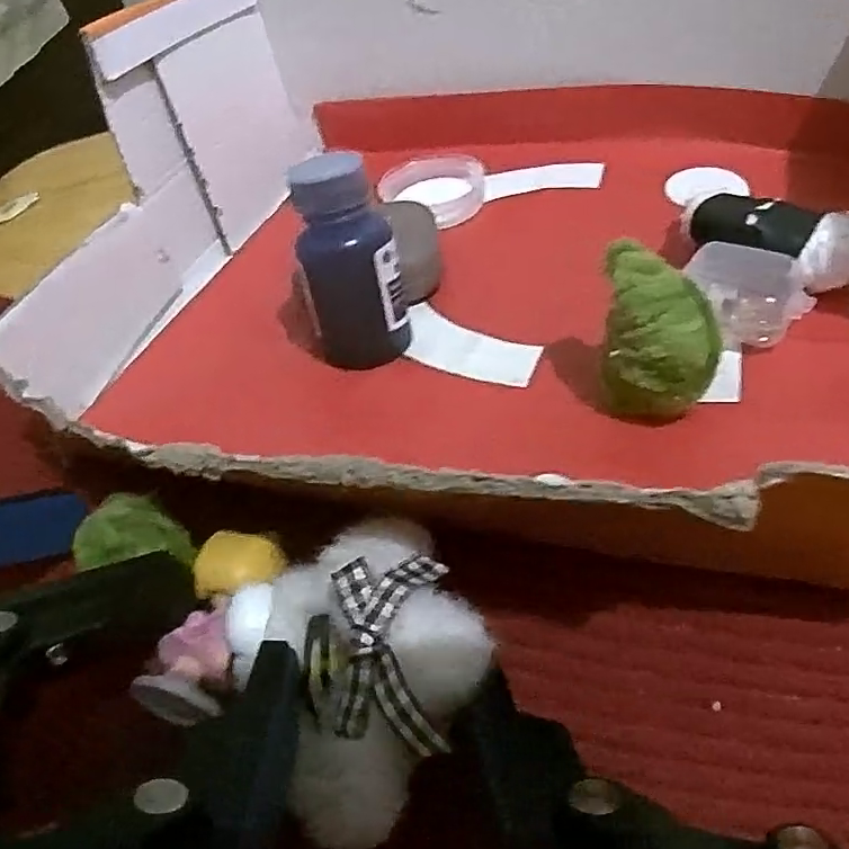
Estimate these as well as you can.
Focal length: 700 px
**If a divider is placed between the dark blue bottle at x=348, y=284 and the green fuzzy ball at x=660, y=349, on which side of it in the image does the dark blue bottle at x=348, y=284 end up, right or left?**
left

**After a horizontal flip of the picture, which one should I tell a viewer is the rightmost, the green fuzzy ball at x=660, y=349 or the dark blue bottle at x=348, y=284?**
the dark blue bottle

